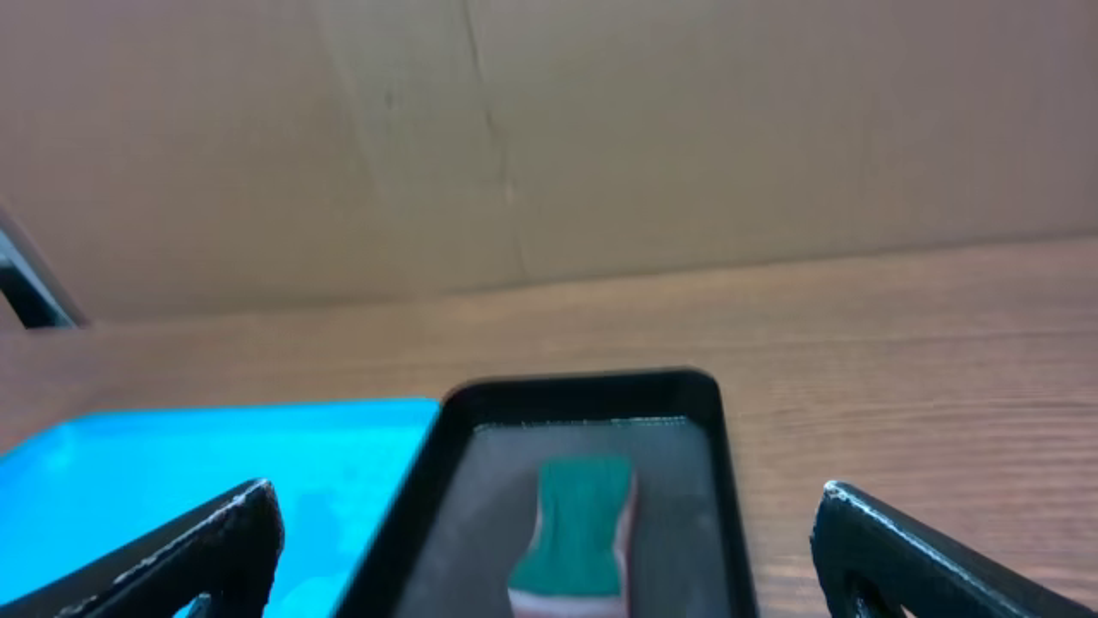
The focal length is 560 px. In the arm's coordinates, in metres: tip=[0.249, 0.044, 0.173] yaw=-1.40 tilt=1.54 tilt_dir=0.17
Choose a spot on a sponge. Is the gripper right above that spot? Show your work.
Sponge: pixel (570, 575)
Where the gripper would land: below the picture
Offset right in the picture: about -0.016 m
Offset up in the picture: about 0.111 m
Picture right, in the arm's axes = (cos(yaw), sin(yaw)) = (cos(-1.40), sin(-1.40)) = (0.170, -0.985)
Picture up, in the arm's axes = (-sin(yaw), cos(yaw)) = (0.985, 0.170)
Move = offset right * picture right + offset up * picture up = -0.016 * (0.170, -0.985) + 0.111 * (0.985, 0.170) = (0.107, 0.035) m
Goal = tip + move = (0.249, 0.044) + (0.107, 0.035) = (0.356, 0.079) m
Length of the move = sqrt(0.107^2 + 0.035^2) = 0.113 m
Lined up (within 0.02 m)? 0.113 >= 0.02, so no
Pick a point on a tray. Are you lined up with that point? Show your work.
Tray: pixel (452, 539)
Where the gripper would land: below the picture
Offset right in the picture: about -0.089 m
Offset up in the picture: about 0.165 m
Picture right, in the arm's axes = (cos(yaw), sin(yaw)) = (cos(-1.40), sin(-1.40)) = (0.170, -0.985)
Picture up, in the arm's axes = (-sin(yaw), cos(yaw)) = (0.985, 0.170)
Move = offset right * picture right + offset up * picture up = -0.089 * (0.170, -0.985) + 0.165 * (0.985, 0.170) = (0.147, 0.116) m
Goal = tip + move = (0.249, 0.044) + (0.147, 0.116) = (0.396, 0.160) m
Length of the move = sqrt(0.147^2 + 0.116^2) = 0.187 m
Lined up (within 0.02 m)? 0.187 >= 0.02, so no
